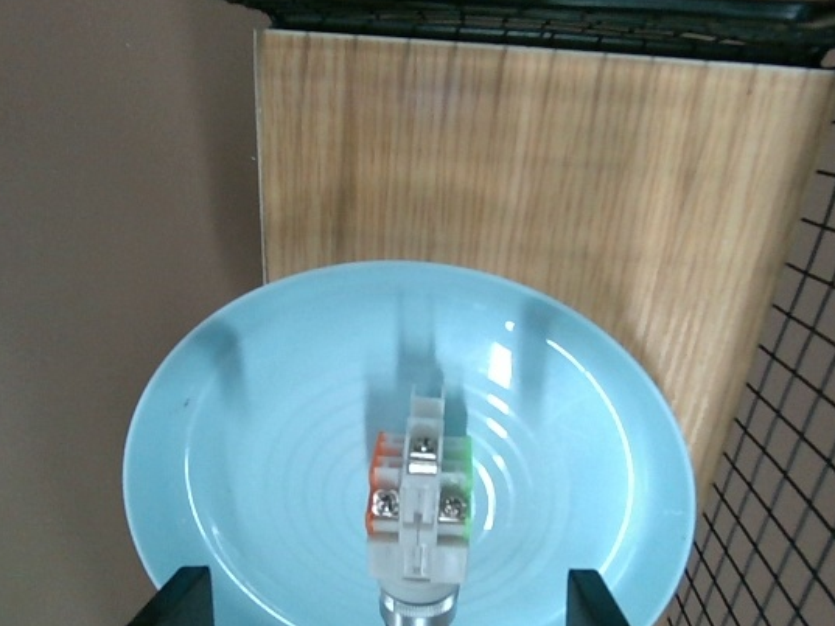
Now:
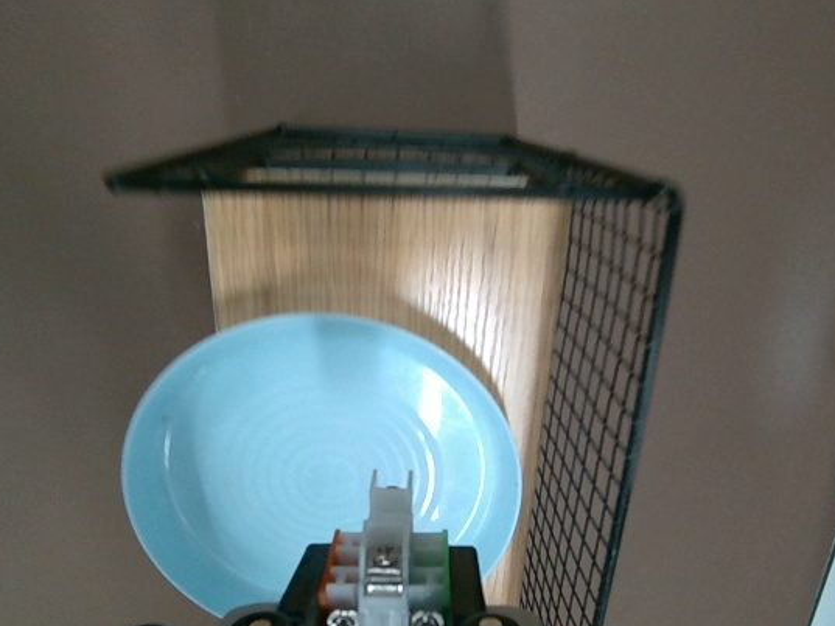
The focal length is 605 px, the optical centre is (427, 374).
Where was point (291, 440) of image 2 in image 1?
[359, 446]
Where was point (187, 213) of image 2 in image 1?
[242, 140]
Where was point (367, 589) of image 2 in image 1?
moved
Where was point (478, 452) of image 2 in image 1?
[626, 485]
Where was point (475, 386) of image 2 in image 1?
[646, 390]
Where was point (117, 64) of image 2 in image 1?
out of view
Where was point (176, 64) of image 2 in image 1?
out of view
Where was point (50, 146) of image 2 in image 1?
[80, 46]
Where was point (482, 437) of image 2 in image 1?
[637, 464]
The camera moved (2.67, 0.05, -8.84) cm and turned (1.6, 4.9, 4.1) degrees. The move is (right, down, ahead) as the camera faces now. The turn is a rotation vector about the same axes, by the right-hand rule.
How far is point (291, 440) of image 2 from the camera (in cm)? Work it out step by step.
In image 1: (359, 446)
Lens distortion: small
Corrected for the turn = (359, 446) rotated by (-1.6, -4.9, -4.1) degrees = (312, 471)
Disparity in y = 471 − 440 = 31 px
Pixels from centre = 471 − 374 = 97 px
Depth = (focal length × move down − pixels from centre × move ahead) ÷ disparity = (605 × 0.05 − 97 × (-8.84)) ÷ 31 = (30.25 − (-857.48)) ÷ 31 = 887.73 ÷ 31 = 28.6 cm
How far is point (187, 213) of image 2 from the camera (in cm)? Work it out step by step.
In image 1: (242, 140)
Lens distortion: small
Corrected for the turn = (242, 140) rotated by (-1.6, -4.9, -4.1) degrees = (170, 168)
Disparity in y = 168 − 213 = -45 px
Pixels from centre = 168 − 374 = -206 px
Depth = (focal length × move down − pixels from centre × move ahead) ÷ disparity = (605 × 0.05 − (-206) × (-8.84)) ÷ (-45) = (30.25 − 1821.04) ÷ (-45) = -1790.79 ÷ (-45) = 39.8 cm
